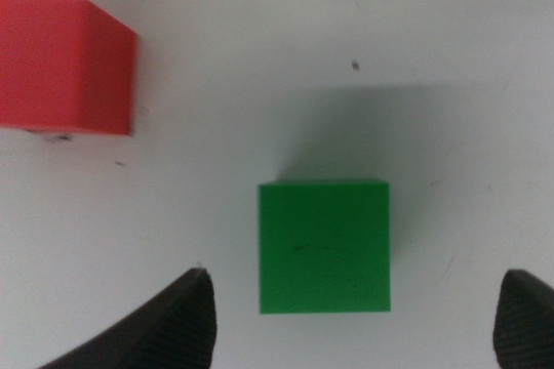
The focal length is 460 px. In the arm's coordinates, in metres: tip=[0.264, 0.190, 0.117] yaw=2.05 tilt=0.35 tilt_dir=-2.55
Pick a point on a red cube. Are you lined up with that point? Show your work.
Red cube: at (67, 45)
Spot straight below the gripper: (352, 268)
Offset right in the image ≈ -0.099 m
Offset up in the image ≈ 0.078 m
Image right, in the arm's axes = (cos(yaw), sin(yaw)) = (cos(2.05), sin(2.05)) = (-0.461, 0.887)
Image up, in the arm's axes = (-sin(yaw), cos(yaw)) = (-0.887, -0.461)
Move = offset right * image right + offset up * image up = -0.099 * (-0.461, 0.887) + 0.078 * (-0.887, -0.461) = (-0.024, -0.124) m
Target = tip + move = (0.264, 0.190) + (-0.024, -0.124) = (0.240, 0.066) m
Length of the move = sqrt((-0.024)^2 + (-0.124)^2) = 0.126 m
Lined up (within 0.02 m)? 0.126 >= 0.02, so no
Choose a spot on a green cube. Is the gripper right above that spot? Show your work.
Green cube: at (324, 216)
Spot straight below the gripper: (352, 268)
Offset right in the image ≈ -0.010 m
Offset up in the image ≈ 0.019 m
Image right, in the arm's axes = (cos(yaw), sin(yaw)) = (cos(2.05), sin(2.05)) = (-0.461, 0.887)
Image up, in the arm's axes = (-sin(yaw), cos(yaw)) = (-0.887, -0.461)
Move = offset right * image right + offset up * image up = -0.010 * (-0.461, 0.887) + 0.019 * (-0.887, -0.461) = (-0.012, -0.018) m
Target = tip + move = (0.264, 0.190) + (-0.012, -0.018) = (0.252, 0.172) m
Length of the move = sqrt((-0.012)^2 + (-0.018)^2) = 0.022 m
Lined up (within 0.02 m)? 0.022 >= 0.02, so no
